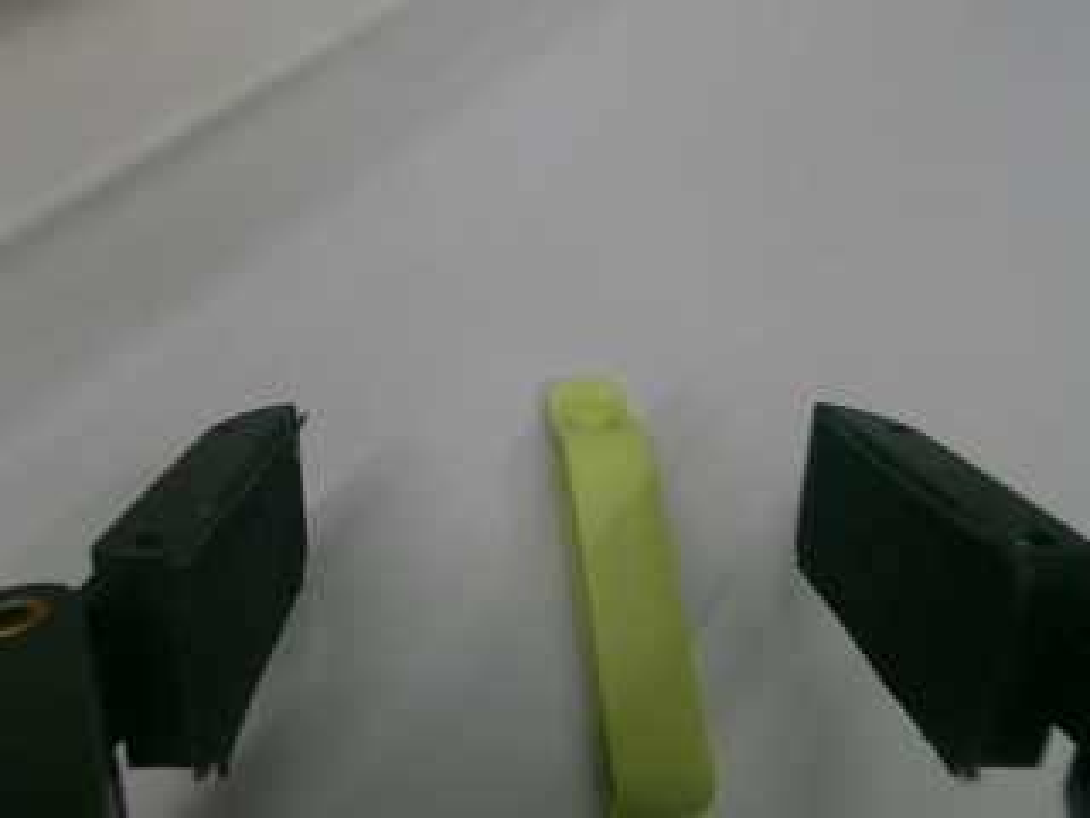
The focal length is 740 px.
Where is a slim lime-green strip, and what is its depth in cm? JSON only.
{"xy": [631, 615], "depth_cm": 10.2}
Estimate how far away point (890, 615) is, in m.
0.079
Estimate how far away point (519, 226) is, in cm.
14.5
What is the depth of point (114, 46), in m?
0.162
